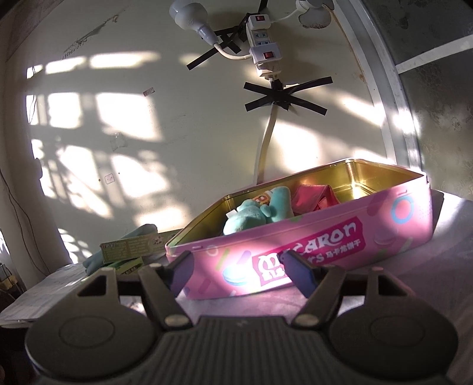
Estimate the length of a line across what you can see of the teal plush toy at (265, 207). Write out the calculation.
Real size ≈ 9.0 cm
Edges: (230, 217), (290, 200)
Size in the image = √((290 - 230)² + (217 - 200)²) = 62 px
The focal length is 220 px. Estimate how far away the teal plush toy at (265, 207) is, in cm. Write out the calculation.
Depth = focal length · real size / size in the image = 220 · 9.0 / 62 = 31.9 cm
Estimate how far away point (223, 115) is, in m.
0.496
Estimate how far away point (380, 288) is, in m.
0.073
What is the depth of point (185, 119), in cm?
49.9
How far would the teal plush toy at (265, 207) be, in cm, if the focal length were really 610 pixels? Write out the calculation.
Depth = focal length · real size / size in the image = 610 · 9.0 / 62 = 88.5 cm
